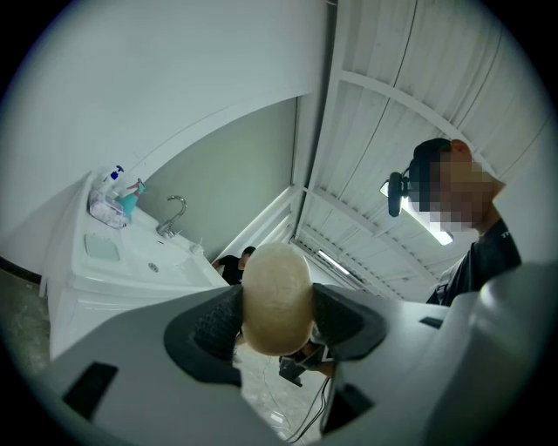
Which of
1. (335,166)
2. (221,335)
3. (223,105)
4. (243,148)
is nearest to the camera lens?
(221,335)

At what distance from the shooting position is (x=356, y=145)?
1389mm

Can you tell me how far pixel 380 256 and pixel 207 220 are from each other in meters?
3.407

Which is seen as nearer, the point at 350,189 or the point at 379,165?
the point at 379,165

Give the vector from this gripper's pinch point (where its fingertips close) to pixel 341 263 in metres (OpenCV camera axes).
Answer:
(1.981, 1.255, 3.653)

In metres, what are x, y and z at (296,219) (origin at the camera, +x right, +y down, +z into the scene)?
(0.539, -0.071, 3.620)

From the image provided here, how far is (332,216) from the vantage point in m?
2.780

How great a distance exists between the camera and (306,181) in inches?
91.26

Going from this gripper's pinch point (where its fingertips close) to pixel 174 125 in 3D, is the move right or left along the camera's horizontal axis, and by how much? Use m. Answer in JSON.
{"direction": "left", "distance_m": 0.494}

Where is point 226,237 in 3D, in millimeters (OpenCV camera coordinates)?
(-706, 218, 1742)

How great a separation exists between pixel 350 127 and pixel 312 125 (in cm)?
46.5

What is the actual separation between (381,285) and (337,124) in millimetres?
4200

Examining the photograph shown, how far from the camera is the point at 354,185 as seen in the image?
1865 mm

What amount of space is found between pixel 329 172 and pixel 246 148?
1.492 m

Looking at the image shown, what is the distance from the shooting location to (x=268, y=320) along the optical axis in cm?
8.0

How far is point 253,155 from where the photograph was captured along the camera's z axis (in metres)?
1.229

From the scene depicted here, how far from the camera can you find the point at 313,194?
7.952 ft

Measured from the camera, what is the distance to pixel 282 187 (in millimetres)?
2201

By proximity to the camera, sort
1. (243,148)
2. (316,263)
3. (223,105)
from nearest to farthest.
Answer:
(223,105) → (243,148) → (316,263)

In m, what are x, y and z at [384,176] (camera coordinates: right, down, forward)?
(1.409, -0.595, 1.395)

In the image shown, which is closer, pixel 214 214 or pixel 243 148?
pixel 243 148

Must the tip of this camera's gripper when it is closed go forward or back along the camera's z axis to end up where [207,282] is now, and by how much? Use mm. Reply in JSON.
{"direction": "forward", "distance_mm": 660}

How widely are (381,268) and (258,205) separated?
3.369 m

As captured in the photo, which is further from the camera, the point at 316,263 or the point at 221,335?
the point at 316,263

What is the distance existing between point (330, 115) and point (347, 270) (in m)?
4.115

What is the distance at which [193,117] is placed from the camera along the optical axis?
0.485 metres

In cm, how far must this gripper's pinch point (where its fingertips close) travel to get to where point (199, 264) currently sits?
98.9
